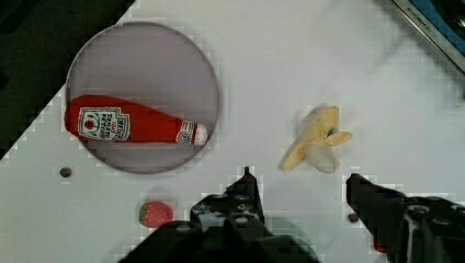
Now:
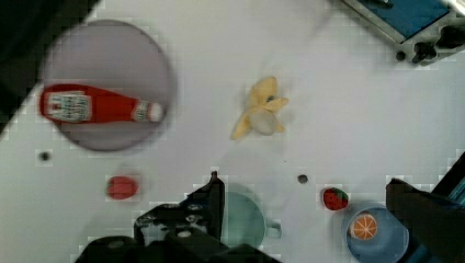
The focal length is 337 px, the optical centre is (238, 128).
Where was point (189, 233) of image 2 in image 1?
on the gripper
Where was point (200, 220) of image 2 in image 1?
on the gripper
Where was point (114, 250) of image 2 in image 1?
on the gripper
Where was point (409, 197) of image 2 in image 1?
on the gripper
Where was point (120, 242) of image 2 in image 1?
on the gripper
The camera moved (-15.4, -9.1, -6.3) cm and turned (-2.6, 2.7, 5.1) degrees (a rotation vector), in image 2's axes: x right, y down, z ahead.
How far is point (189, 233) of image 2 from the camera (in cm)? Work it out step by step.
In image 1: it moves with the camera, so can't triangulate
Depth ≈ 10.1 cm
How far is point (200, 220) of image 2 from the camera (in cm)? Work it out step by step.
In image 1: it moves with the camera, so can't triangulate
Depth ≈ 11.3 cm
